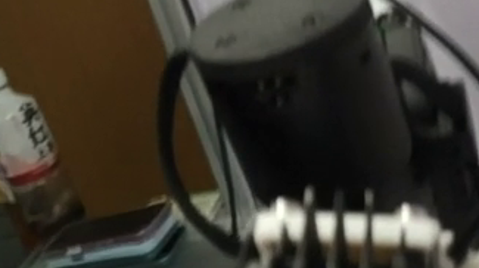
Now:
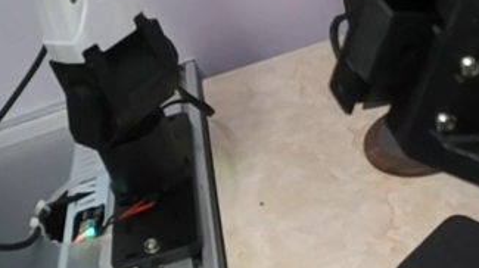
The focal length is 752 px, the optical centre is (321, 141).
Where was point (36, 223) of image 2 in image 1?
out of view
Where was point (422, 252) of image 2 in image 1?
out of view
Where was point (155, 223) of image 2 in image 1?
out of view
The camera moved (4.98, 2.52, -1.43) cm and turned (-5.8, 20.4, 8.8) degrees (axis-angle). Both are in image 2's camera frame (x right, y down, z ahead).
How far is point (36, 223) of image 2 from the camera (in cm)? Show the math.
Match in image 1: out of view, so can't triangulate
Depth ≈ 60.8 cm
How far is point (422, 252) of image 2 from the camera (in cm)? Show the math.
Match in image 1: out of view, so can't triangulate
Depth ≈ 48.2 cm
